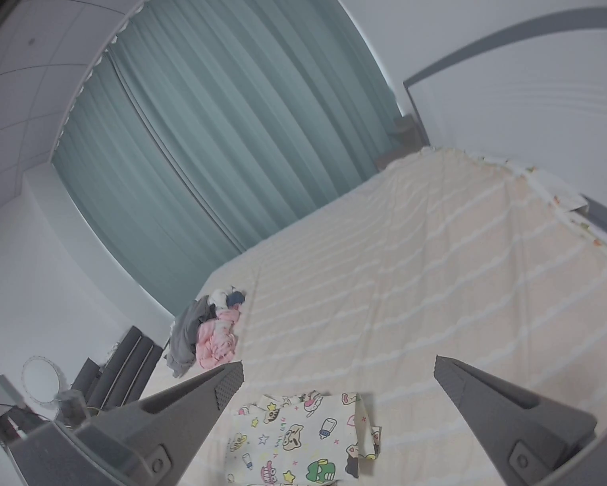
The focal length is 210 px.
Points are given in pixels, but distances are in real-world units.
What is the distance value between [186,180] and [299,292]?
5.068 feet

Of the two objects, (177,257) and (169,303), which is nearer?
(177,257)

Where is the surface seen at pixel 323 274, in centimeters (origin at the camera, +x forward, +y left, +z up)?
(71.2, -7.0, -11.0)

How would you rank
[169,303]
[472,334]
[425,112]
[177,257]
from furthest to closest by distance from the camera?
1. [169,303]
2. [177,257]
3. [425,112]
4. [472,334]

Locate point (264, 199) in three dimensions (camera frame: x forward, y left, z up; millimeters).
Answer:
(1690, 326, 358)

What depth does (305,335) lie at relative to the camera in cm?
52.2

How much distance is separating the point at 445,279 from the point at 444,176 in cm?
38.6

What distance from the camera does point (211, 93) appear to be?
4.357 feet

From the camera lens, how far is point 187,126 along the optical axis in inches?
57.13

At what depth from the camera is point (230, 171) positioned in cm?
160.7

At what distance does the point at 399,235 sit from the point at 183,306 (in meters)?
2.684

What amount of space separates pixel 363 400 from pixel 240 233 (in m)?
1.732

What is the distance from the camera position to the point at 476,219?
1.173 ft

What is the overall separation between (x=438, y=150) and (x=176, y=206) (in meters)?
2.025

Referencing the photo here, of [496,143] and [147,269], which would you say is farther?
[147,269]

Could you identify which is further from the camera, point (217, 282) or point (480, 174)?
point (217, 282)

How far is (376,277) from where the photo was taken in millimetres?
526

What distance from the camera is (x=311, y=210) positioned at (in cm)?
170.2

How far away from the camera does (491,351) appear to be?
0.680 ft

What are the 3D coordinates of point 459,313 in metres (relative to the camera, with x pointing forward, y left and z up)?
(0.288, -0.277, -0.123)

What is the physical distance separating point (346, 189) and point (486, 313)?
1.462 meters

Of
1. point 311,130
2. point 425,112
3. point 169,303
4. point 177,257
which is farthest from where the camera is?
point 169,303

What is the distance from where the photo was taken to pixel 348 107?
1358mm
